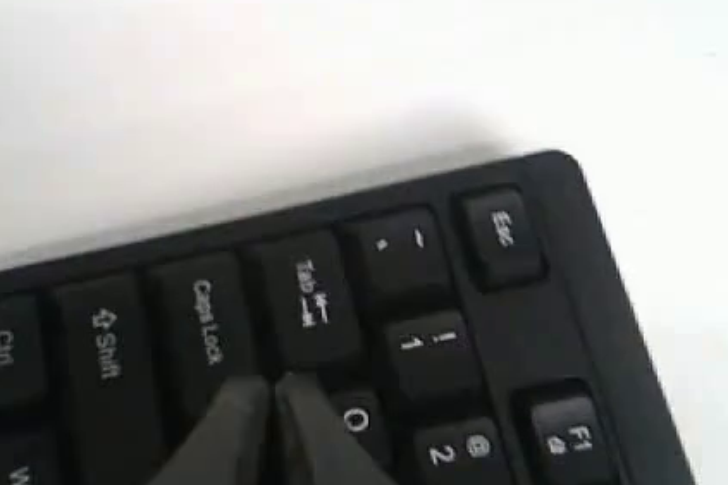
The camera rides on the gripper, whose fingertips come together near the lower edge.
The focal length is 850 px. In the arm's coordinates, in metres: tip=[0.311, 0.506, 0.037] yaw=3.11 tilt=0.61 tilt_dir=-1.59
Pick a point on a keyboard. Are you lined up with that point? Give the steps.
Keyboard: pixel (455, 308)
Spot straight below the gripper: (265, 475)
Offset right in the image: about 0.033 m
Offset up in the image: about 0.030 m
Image right, in the arm's axes = (cos(yaw), sin(yaw)) = (cos(3.11), sin(3.11)) = (-1.000, 0.032)
Image up, in the arm's axes = (-sin(yaw), cos(yaw)) = (-0.032, -1.000)
Move = offset right * image right + offset up * image up = 0.033 * (-1.000, 0.032) + 0.030 * (-0.032, -1.000) = (-0.034, -0.029) m
Goal = tip + move = (0.311, 0.506) + (-0.034, -0.029) = (0.277, 0.477) m
Distance to move = sqrt((-0.034)^2 + (-0.029)^2) = 0.045 m
Lined up (within 0.02 m)? 0.045 >= 0.02, so no
